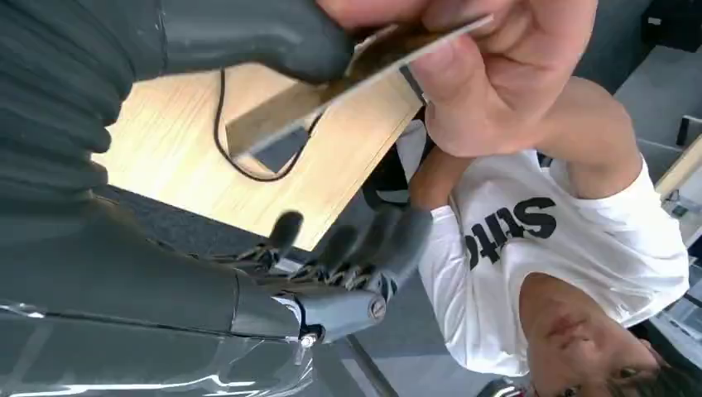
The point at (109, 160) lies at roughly 0.36 m from the camera.
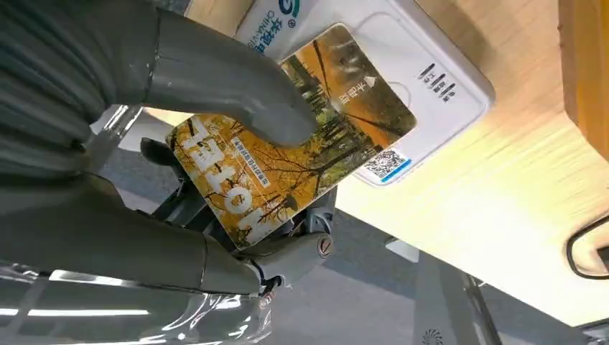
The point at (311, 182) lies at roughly 0.12 m from the camera.
